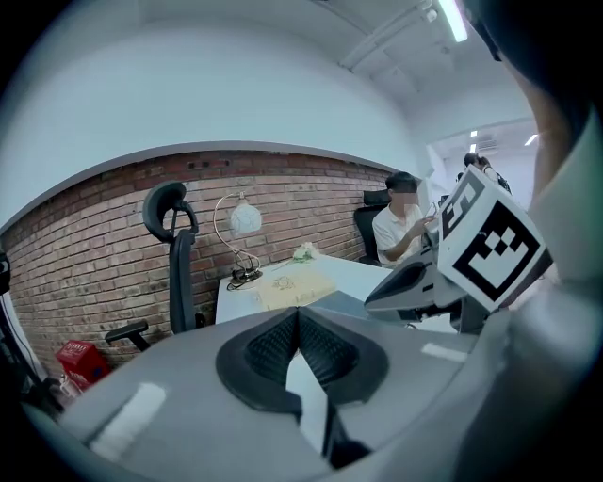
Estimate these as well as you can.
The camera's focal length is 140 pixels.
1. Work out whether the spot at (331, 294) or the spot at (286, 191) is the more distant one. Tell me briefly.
It would be the spot at (286, 191).
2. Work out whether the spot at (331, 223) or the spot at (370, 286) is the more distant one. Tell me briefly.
It would be the spot at (331, 223).
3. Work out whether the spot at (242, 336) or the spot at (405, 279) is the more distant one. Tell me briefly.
It would be the spot at (405, 279).
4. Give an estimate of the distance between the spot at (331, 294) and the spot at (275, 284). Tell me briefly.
That's roughly 17.1 cm.
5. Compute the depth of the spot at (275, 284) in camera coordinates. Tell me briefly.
Looks like 42.0 cm.
